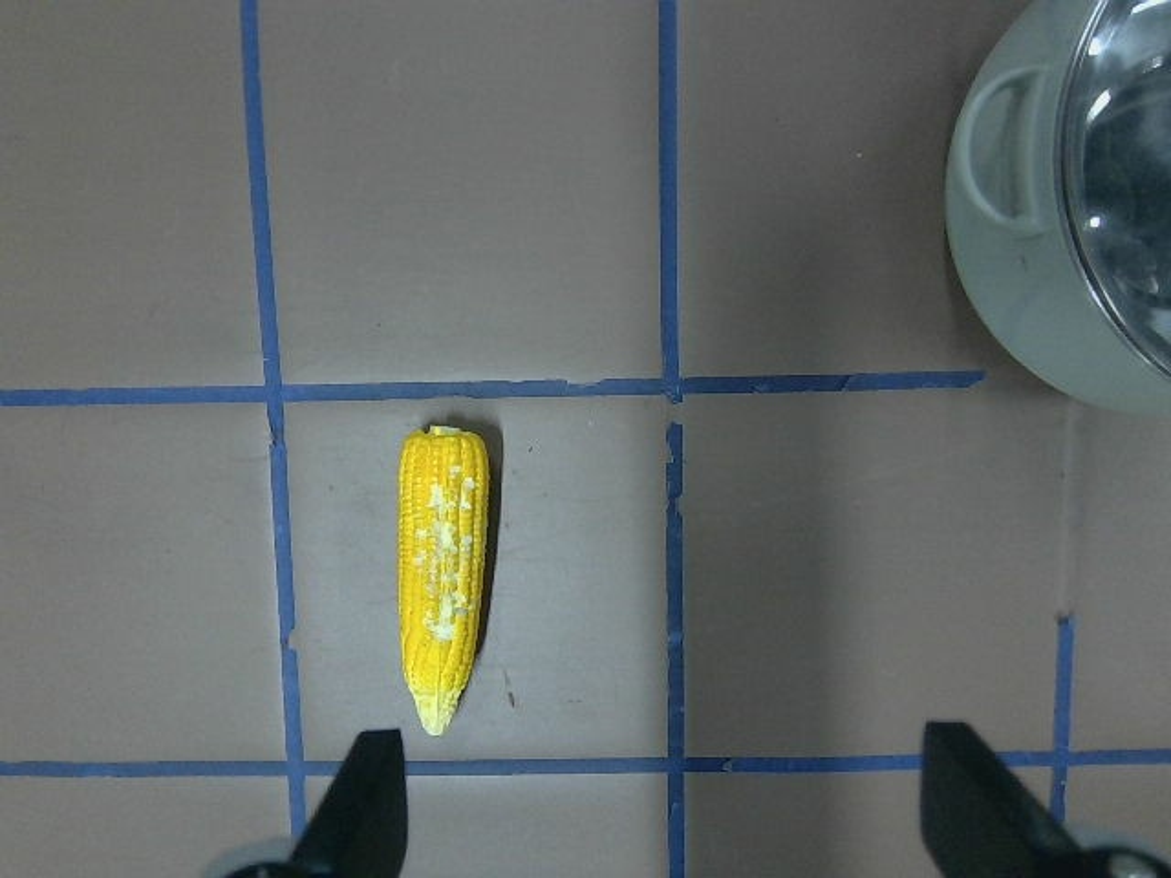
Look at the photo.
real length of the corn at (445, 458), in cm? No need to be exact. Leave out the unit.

18

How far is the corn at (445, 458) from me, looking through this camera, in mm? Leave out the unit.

473

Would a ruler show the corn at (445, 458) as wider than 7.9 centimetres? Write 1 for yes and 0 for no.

0

